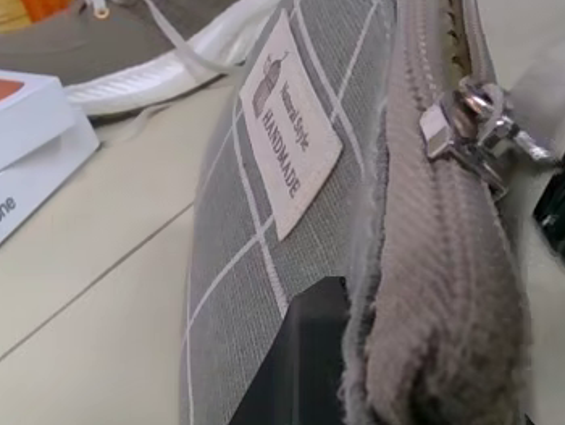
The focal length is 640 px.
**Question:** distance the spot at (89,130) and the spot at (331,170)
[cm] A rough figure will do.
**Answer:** 27

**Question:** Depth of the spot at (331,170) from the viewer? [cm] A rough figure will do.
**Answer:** 11

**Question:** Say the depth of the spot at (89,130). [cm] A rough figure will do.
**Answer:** 36

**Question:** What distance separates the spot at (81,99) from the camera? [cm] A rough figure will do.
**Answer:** 38

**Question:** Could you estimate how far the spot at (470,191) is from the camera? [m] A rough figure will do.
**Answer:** 0.06

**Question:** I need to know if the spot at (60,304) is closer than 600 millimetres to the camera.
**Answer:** yes

